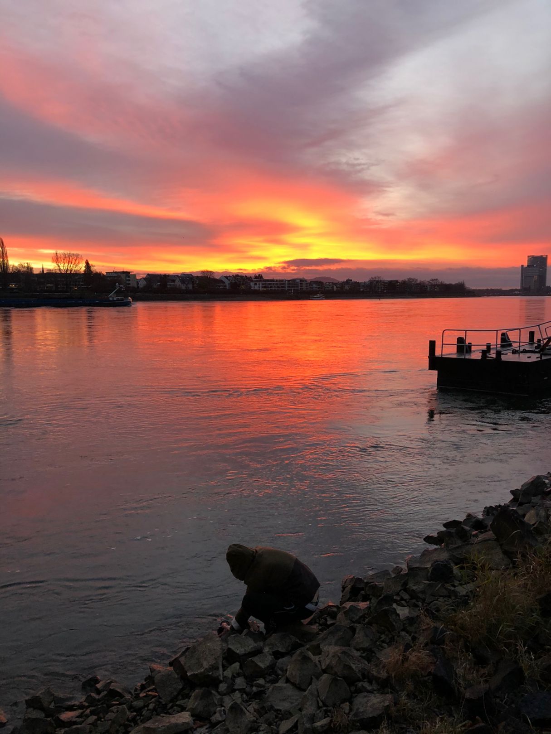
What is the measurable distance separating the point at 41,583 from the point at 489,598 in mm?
6002

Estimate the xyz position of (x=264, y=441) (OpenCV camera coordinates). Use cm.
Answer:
(-31, 211, 1538)

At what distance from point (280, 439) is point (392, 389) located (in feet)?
33.5

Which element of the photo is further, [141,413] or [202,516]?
[141,413]

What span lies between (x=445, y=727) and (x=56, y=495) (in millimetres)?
9166

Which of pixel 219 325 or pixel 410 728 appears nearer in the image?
pixel 410 728

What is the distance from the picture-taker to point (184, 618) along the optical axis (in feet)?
22.4

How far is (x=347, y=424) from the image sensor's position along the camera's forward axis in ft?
57.1

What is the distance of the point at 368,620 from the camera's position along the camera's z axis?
5789 mm

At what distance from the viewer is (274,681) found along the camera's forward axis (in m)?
5.14

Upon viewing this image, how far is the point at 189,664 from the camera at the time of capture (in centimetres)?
524

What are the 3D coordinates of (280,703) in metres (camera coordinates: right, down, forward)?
(0.05, 2.96, 4.75)

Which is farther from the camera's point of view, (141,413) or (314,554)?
(141,413)

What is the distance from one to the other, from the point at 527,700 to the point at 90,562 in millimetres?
6335

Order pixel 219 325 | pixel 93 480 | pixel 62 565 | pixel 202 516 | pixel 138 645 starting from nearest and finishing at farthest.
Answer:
pixel 138 645, pixel 62 565, pixel 202 516, pixel 93 480, pixel 219 325

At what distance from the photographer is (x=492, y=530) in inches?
289

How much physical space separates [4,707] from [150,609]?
204cm

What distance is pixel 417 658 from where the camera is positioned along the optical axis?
4859mm

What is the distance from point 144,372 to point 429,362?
14.5 metres

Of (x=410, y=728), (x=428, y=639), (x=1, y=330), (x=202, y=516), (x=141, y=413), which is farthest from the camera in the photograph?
(x=1, y=330)

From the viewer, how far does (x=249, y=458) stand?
44.8 ft

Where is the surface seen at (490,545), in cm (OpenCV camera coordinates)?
(287, 238, 721)

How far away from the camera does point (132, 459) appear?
13.6 metres
